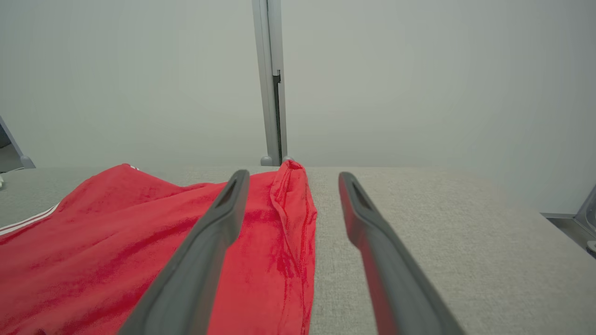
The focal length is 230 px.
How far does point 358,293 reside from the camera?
7.96 inches

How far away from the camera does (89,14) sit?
0.569 meters

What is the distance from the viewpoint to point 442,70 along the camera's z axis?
1.850ft

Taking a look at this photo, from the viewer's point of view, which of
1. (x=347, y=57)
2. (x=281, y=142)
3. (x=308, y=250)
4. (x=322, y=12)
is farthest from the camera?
(x=281, y=142)

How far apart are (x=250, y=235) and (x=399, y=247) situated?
0.210 metres

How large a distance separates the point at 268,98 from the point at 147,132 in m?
0.419

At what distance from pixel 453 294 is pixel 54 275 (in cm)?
36.6

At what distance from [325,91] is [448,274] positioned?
0.507 metres

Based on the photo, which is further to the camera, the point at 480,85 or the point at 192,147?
the point at 192,147

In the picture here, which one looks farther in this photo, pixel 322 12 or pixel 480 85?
pixel 480 85

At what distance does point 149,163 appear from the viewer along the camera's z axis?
77.7 centimetres

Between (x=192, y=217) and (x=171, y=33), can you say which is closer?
(x=192, y=217)

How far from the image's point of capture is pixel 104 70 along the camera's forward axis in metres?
0.636

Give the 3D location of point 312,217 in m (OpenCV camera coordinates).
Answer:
(0.019, 0.065, 0.282)

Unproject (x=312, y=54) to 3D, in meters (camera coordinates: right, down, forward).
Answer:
(0.038, -0.279, 0.574)

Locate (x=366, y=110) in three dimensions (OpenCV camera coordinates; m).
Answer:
(0.191, -0.150, 0.629)

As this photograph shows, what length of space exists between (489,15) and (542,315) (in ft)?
2.030

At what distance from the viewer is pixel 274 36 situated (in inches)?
22.25

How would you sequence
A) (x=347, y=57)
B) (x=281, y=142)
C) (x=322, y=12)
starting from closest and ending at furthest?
(x=322, y=12) → (x=347, y=57) → (x=281, y=142)

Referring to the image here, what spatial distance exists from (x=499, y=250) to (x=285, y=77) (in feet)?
1.818

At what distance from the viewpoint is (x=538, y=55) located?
0.526 metres

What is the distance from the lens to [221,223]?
7.6 centimetres

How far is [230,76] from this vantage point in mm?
617
